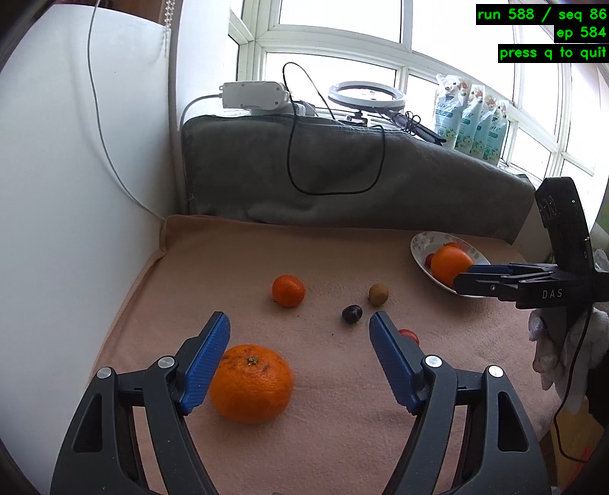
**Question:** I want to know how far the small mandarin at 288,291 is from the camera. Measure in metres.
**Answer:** The depth is 0.274 metres.

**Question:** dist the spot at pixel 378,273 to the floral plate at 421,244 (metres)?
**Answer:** approx 0.117 metres

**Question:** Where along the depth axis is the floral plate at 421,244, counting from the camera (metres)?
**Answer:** I'd estimate 0.387 metres.

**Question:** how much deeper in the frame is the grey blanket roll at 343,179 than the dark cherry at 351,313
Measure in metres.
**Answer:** 0.104 metres farther.

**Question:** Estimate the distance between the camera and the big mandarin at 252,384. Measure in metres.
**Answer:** Approximately 0.153 metres.

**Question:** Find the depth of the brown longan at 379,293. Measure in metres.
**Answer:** It's about 0.287 metres away.

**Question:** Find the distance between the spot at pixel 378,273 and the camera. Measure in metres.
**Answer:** Looks like 0.347 metres.

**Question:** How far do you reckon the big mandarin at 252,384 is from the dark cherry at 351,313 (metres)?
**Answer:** That's roughly 0.150 metres.

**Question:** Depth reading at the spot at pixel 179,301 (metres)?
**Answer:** 0.270 metres from the camera.

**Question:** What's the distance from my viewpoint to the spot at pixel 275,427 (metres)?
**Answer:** Maybe 0.165 metres.

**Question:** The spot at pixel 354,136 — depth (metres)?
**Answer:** 0.333 metres from the camera.

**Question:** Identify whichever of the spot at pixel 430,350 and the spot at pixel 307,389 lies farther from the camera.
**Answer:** The spot at pixel 430,350, by depth.

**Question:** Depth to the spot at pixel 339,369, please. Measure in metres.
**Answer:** Around 0.218 metres.

